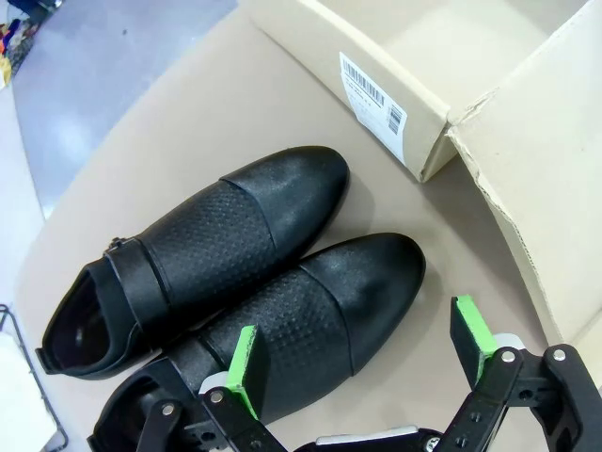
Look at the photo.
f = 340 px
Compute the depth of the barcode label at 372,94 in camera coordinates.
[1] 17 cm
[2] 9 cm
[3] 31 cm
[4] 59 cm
[1] 17 cm
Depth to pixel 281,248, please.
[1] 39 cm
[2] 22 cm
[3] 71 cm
[2] 22 cm
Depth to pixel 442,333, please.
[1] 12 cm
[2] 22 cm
[2] 22 cm
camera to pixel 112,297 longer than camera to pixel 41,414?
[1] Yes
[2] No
[2] No
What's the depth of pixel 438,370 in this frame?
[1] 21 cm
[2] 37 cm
[1] 21 cm
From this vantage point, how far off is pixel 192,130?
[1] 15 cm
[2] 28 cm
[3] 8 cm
[2] 28 cm
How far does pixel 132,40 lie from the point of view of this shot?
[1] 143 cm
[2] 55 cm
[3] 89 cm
[1] 143 cm
